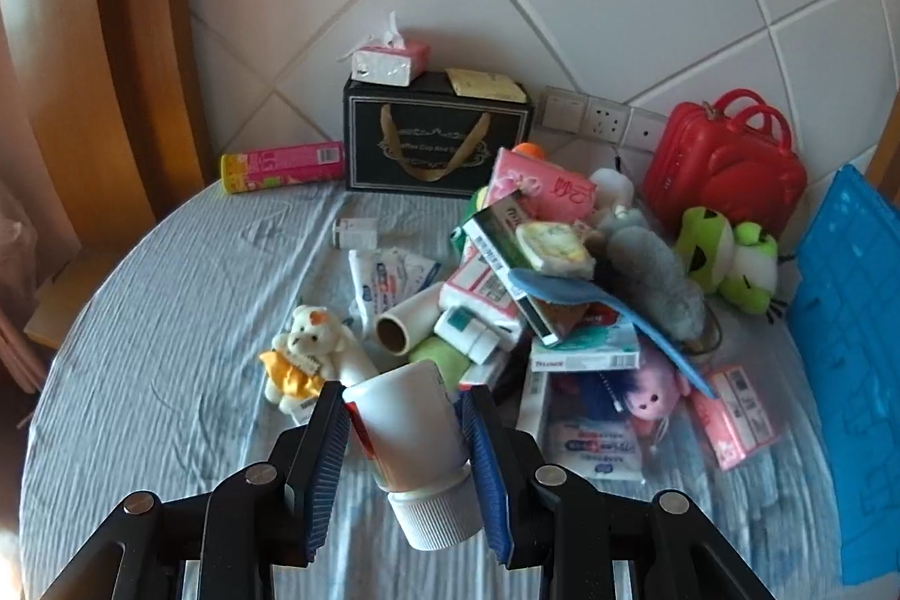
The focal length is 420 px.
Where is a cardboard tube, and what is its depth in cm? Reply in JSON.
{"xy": [402, 326], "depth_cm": 40.6}
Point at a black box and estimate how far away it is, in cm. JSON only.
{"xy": [424, 118], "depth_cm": 57.5}
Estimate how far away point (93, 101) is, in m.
0.54
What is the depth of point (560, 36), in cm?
56.8
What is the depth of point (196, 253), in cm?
56.3
